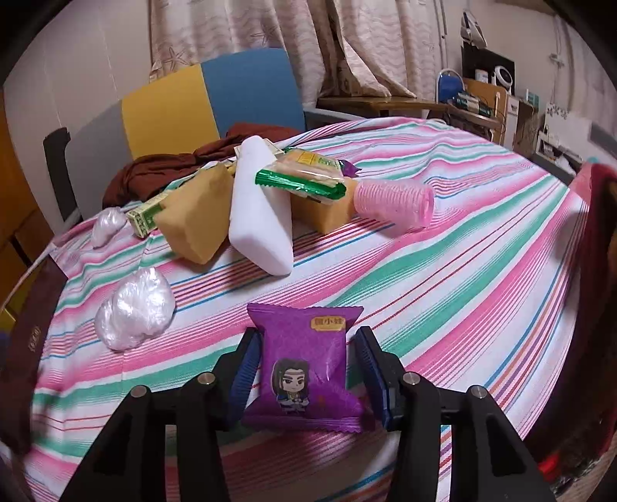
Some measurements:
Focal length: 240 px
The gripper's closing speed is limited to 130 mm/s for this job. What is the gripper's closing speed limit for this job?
The closing speed limit is 130 mm/s.

Depth check: which is nearer the camera, the purple snack packet at (305, 363) or the green cracker packet at (303, 183)? Answer in a sentence.
That's the purple snack packet.

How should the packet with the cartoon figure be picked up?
Gently, without crushing it

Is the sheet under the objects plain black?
No, it is white with colourful stripes, including pink and green.

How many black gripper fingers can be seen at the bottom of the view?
Two

